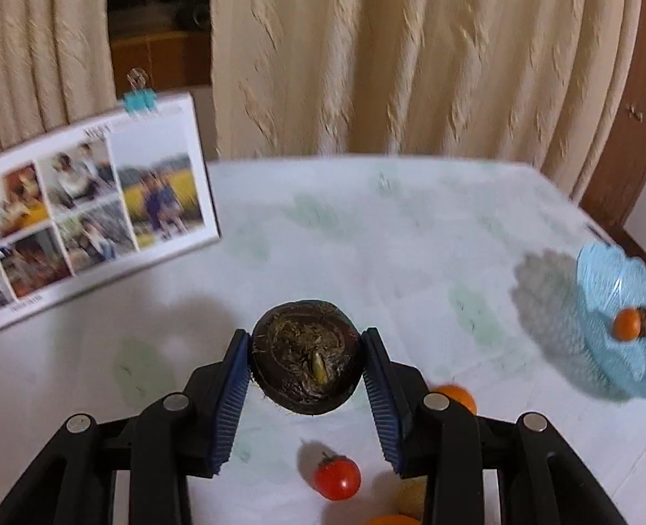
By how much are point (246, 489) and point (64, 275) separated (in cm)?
22.8

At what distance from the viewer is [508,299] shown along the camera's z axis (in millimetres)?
303

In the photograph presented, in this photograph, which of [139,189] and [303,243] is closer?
[139,189]

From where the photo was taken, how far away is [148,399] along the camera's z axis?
19.5 cm

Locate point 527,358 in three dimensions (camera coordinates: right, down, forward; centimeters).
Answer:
(18.1, 8.6, 25.1)

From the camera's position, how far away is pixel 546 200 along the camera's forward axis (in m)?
0.475

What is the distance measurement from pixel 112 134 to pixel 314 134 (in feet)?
1.332

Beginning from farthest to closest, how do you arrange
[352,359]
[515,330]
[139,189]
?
[515,330], [139,189], [352,359]

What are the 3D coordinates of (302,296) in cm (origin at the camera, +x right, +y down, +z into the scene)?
(-1.7, 2.8, 28.1)

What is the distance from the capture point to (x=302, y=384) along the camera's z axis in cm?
10.3

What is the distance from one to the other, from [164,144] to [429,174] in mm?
351

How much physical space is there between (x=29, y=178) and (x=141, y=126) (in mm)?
106

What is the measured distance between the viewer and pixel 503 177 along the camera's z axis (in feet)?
1.647

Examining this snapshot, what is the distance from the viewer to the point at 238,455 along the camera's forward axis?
18.0 cm

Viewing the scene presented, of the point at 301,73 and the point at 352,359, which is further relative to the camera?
the point at 301,73

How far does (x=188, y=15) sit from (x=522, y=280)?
66.6 centimetres

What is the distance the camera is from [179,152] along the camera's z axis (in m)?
0.265

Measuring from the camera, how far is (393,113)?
58.3cm

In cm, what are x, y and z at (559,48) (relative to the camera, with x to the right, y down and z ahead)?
(62.7, -54.4, 58.0)

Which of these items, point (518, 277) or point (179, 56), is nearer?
point (518, 277)

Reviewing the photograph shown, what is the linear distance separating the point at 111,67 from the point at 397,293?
56.4 cm

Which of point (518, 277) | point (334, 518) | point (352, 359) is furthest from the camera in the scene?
point (518, 277)

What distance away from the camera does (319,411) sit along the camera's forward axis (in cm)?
10.6
